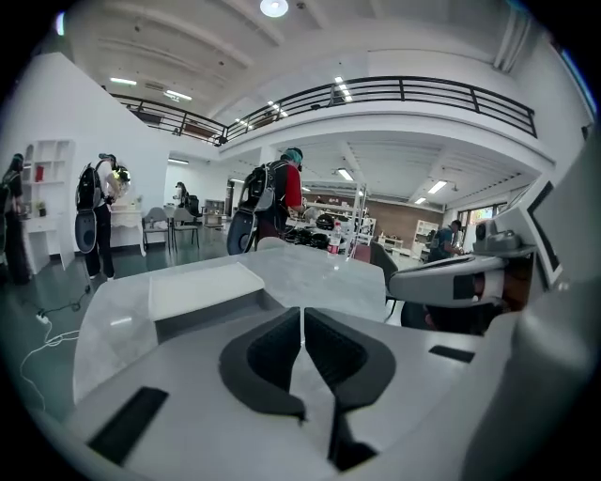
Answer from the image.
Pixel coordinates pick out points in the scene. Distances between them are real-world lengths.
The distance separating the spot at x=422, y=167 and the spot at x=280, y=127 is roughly 11 ft.
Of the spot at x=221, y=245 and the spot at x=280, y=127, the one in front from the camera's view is the spot at x=280, y=127.
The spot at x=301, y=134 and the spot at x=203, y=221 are 14 ft apart.
